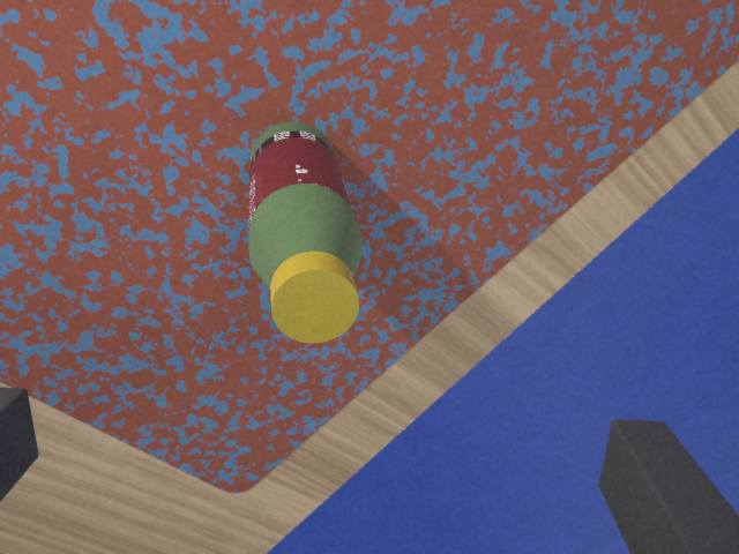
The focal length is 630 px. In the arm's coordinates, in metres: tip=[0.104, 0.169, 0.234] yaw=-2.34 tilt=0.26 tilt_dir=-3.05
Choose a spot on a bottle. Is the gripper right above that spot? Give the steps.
Bottle: at (303, 232)
Going straight down, the gripper lands at: (277, 107)
Gap right in the picture ~ 0.005 m
Gap up in the picture ~ -0.014 m
Picture right, in the arm's axes = (cos(yaw), sin(yaw)) = (cos(-2.34), sin(-2.34)) = (-0.696, -0.718)
Picture up, in the arm's axes = (-sin(yaw), cos(yaw)) = (0.718, -0.696)
Move = gap right * picture right + gap up * picture up = 0.005 * (-0.696, -0.718) + (-0.014) * (0.718, -0.696) = (-0.014, 0.006) m
Goal = tip + move = (0.104, 0.169) + (-0.014, 0.006) = (0.090, 0.175) m
Length of the move = sqrt((-0.014)**2 + 0.006**2) = 0.015 m
Lined up (within 0.02 m)? 0.015 < 0.02, so yes
